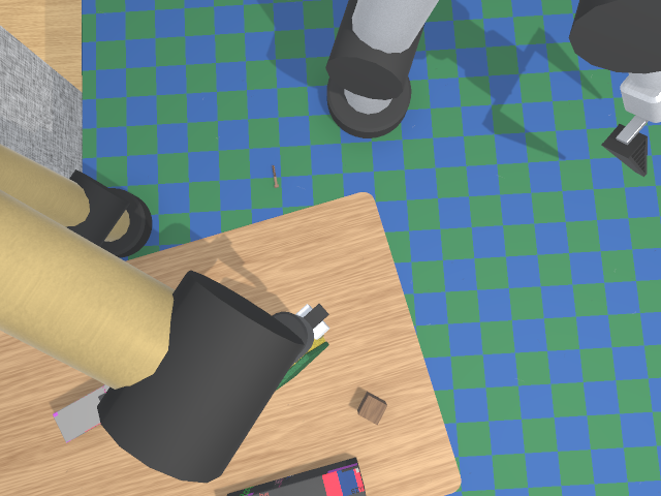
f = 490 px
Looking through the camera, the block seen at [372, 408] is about 661 mm away.
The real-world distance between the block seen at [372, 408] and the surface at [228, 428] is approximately 456 mm.
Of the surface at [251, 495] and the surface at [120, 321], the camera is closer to the surface at [120, 321].
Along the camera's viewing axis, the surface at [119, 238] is 684 mm out.
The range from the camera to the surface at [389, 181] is 726 mm.
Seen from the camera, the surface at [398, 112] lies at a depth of 701 mm.
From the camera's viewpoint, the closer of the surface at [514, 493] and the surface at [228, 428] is the surface at [228, 428].
